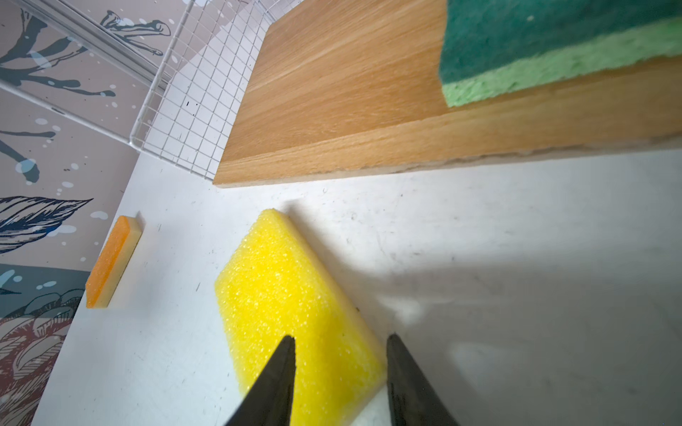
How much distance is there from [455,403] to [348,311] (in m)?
0.051

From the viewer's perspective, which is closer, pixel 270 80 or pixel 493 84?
pixel 493 84

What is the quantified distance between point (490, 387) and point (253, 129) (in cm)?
22.5

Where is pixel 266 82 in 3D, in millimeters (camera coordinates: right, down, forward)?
(-72, -115, 232)

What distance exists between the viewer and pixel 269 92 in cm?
22.1

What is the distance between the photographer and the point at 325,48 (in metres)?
0.187

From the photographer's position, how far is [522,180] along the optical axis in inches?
3.85

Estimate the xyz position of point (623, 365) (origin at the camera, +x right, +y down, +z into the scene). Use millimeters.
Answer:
(82, 43, 69)

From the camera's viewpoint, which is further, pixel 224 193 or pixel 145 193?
pixel 145 193

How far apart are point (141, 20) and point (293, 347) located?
709 millimetres

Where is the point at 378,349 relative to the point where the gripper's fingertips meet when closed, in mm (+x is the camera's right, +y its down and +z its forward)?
(18, 7, 10)

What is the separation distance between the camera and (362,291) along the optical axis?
0.406ft

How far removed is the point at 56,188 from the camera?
19.04 inches

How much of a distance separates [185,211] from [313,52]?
225 millimetres

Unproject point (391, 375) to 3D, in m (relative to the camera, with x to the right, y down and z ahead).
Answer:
(0.018, 0.054, 0.083)

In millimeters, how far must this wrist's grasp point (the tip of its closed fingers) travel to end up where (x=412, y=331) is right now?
34

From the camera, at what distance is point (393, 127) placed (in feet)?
0.409

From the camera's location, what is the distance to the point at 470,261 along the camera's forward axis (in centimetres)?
10.0

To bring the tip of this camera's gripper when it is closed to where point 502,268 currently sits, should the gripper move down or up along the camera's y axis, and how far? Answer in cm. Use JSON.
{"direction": "up", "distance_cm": 2.9}

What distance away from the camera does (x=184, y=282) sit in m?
0.238

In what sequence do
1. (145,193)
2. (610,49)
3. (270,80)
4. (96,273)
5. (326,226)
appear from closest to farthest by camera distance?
(610,49) → (326,226) → (270,80) → (96,273) → (145,193)

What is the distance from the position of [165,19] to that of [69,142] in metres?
0.314

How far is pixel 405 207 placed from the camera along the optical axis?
0.124 meters

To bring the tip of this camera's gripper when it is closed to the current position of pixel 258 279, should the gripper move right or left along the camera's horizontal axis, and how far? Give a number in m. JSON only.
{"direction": "left", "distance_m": 0.048}

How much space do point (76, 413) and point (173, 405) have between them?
0.803 ft

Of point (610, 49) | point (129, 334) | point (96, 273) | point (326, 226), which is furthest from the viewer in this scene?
point (96, 273)

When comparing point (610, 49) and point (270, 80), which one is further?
point (270, 80)
